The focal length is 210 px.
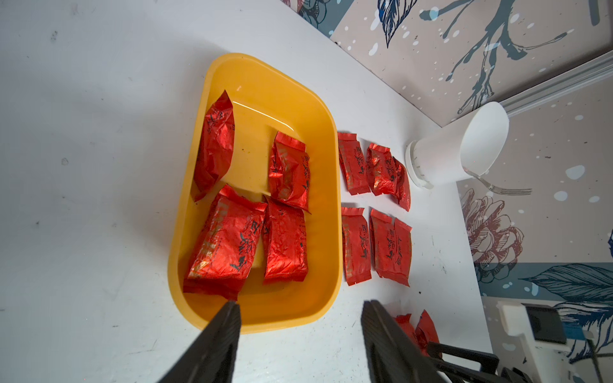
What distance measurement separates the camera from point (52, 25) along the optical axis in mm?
191

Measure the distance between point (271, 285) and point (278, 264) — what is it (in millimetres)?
32

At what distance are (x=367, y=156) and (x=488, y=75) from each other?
51.5 cm

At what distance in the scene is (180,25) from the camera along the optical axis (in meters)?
0.262

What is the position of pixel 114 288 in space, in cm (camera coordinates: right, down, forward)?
(-15.1, 7.6, 17.2)

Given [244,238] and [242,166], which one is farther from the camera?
[242,166]

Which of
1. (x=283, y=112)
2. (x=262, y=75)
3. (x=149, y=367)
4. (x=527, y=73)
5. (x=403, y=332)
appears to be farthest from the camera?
(x=527, y=73)

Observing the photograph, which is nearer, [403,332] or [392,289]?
[403,332]

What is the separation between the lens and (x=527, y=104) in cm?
61.6

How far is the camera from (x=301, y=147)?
12.24 inches

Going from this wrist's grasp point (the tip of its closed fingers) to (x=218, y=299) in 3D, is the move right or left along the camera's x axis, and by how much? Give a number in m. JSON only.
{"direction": "left", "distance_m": 0.079}

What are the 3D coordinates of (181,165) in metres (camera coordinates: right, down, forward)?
(-0.127, -0.021, 0.224)

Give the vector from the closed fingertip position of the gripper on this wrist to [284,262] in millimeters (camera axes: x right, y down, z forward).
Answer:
(-21, 26, 138)

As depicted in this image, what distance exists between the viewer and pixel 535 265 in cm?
56.2

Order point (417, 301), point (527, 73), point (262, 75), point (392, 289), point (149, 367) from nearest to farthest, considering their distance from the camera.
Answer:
point (149, 367) < point (262, 75) < point (392, 289) < point (417, 301) < point (527, 73)

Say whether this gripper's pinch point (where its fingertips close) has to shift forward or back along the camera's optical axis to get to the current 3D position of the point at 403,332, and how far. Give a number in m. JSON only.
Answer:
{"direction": "back", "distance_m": 0.021}

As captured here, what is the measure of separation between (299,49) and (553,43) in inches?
25.12

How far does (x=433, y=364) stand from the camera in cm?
28.1

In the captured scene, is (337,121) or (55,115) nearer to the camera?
(55,115)

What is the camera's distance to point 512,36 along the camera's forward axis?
20.03 inches

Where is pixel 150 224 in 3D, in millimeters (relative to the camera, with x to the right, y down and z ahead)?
(-140, 31, 196)

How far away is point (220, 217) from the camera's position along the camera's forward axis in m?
0.201

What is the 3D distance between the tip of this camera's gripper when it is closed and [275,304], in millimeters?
143

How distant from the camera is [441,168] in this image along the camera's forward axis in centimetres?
45.5

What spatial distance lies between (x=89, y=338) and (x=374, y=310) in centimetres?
20.7

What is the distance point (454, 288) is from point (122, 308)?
2.008 feet

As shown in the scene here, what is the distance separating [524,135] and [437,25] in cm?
41.2
